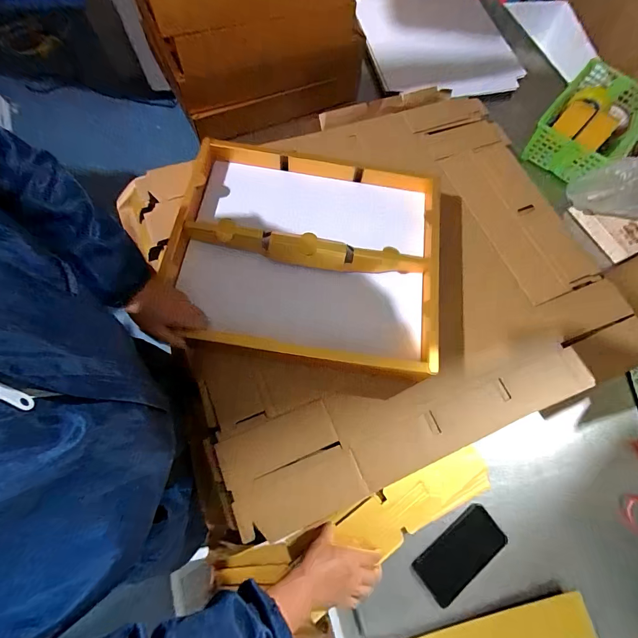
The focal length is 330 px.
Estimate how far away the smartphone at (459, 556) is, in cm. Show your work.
Opposite edges: (426, 588), (495, 521)
Physical size across the line of sight ~ 16.3 cm
Size in pixels = sqrt((495 - 426)**2 + (588 - 521)**2) = 96 px
Distance = focal length * physical size / size in pixels = 330 * 16.3 / 96 = 56.0 cm
